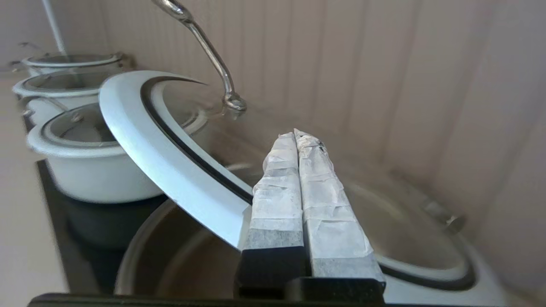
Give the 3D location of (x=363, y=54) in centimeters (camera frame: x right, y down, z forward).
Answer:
(13.5, -15.2, 41.6)

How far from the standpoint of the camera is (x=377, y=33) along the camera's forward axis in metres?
0.390

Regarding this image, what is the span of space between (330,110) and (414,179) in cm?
18.2

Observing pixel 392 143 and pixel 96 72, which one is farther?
pixel 96 72

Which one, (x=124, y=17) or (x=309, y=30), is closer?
(x=309, y=30)

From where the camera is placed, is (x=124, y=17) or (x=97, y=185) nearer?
(x=97, y=185)

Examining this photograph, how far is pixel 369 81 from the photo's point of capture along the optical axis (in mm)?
422

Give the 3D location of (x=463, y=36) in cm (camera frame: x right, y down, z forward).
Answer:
(22.0, -13.9, 31.7)

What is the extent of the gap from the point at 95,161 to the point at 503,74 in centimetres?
58.3

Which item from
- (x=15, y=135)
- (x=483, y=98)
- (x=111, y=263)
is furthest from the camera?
(x=15, y=135)

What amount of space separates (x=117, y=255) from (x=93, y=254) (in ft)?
0.119

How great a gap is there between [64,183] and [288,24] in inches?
19.92

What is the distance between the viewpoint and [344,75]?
451 millimetres

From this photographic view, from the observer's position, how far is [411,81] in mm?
374

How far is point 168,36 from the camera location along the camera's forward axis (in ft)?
2.875

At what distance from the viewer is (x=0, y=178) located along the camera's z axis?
0.587 metres

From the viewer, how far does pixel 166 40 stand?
89.3cm

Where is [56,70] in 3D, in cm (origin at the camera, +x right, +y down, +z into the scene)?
(-75.0, -28.7, 93.0)

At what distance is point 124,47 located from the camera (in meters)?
1.181

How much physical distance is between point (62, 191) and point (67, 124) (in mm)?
138

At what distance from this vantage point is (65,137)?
0.527 m

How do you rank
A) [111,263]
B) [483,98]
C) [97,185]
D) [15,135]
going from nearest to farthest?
[483,98] → [111,263] → [97,185] → [15,135]

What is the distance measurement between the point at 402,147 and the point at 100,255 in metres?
0.480
